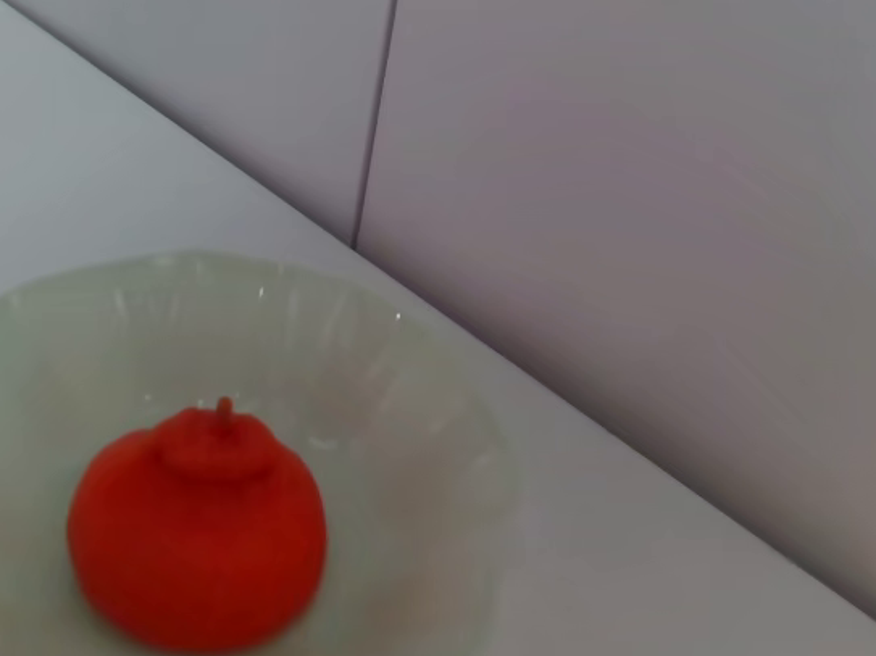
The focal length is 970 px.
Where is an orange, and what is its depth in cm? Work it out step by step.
Pixel: (199, 527)
Edge pixels: (81, 588), (317, 486)
Apparent size = sqrt((317 - 81)**2 + (588 - 486)**2) = 257 px
Actual size ~ 8.2 cm
Depth = focal length * actual size / apparent size = 970 * 8.2 / 257 = 30.9 cm
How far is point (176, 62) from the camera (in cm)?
59.2
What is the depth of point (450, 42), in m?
0.446
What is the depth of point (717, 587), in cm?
39.5
